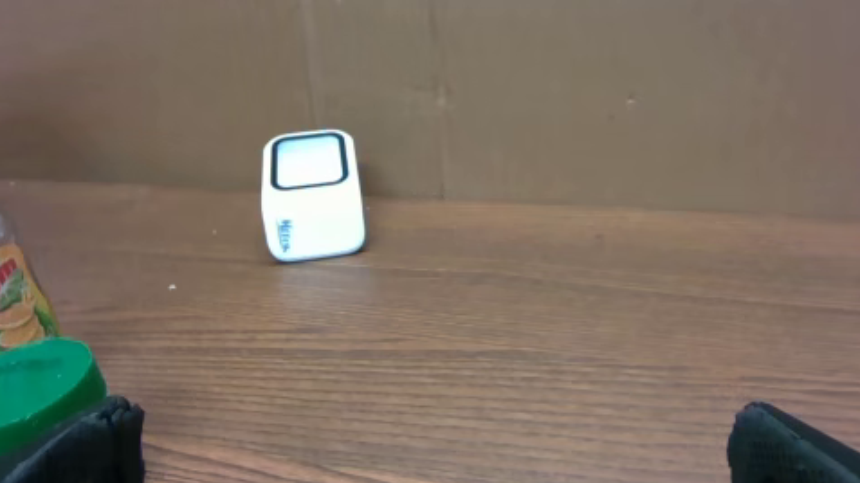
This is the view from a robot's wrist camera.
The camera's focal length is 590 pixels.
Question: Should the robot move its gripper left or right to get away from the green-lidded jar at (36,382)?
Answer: right

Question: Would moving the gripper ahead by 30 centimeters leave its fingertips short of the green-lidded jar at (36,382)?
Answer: nope

